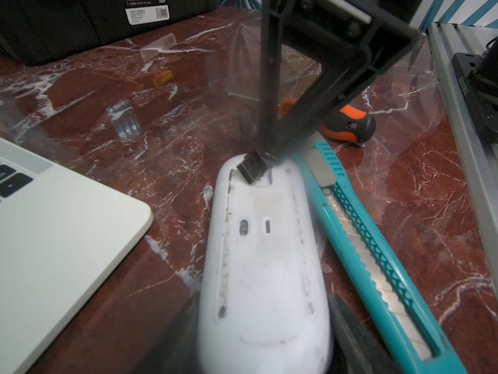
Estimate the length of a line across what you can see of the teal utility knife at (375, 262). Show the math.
Real span ≈ 2.6 cm
Edge pixels: (350, 278), (393, 252)
Apparent span = √((393 - 350)² + (278 - 252)²) = 50 px
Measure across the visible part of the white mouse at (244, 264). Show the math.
Real span ≈ 5.1 cm
Edge pixels: (204, 264), (320, 264)
Apparent span = 320 - 204 = 116 px
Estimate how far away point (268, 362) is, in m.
0.07
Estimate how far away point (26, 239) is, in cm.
11.3
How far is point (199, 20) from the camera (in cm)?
44.0
